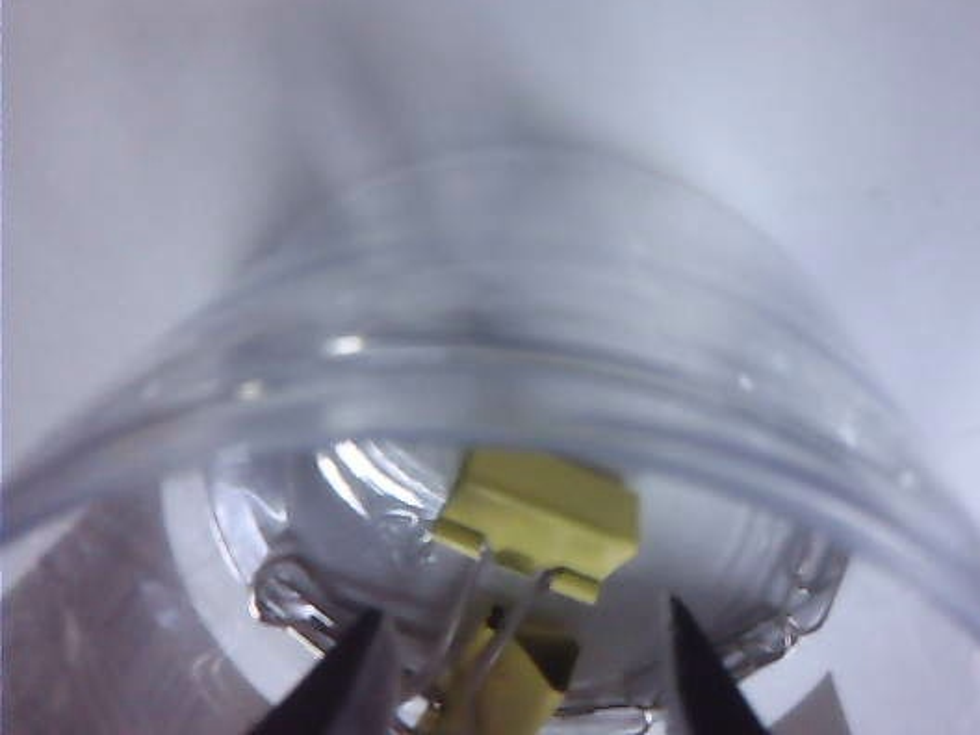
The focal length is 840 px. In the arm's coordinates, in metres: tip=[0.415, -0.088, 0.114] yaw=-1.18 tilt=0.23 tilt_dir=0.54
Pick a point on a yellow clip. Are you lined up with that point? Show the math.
Yellow clip: pixel (542, 522)
Where the gripper would land: (545, 539)
Gap right in the picture ≈ 0.000 m
Gap up in the picture ≈ 0.003 m
Picture right, in the arm's axes = (cos(yaw), sin(yaw)) = (cos(-1.18), sin(-1.18)) = (0.381, -0.925)
Picture up, in the arm's axes = (-sin(yaw), cos(yaw)) = (0.925, 0.381)
Move = gap right × picture right + gap up × picture up = 0.000 × (0.381, -0.925) + 0.003 × (0.925, 0.381) = (0.003, 0.001) m
Goal = tip + move = (0.415, -0.088) + (0.003, 0.001) = (0.418, -0.087) m
Length of the move = √(0.003² + 0.001²) = 0.003 m
Lined up (within 0.02 m)? 0.003 < 0.02, so yes
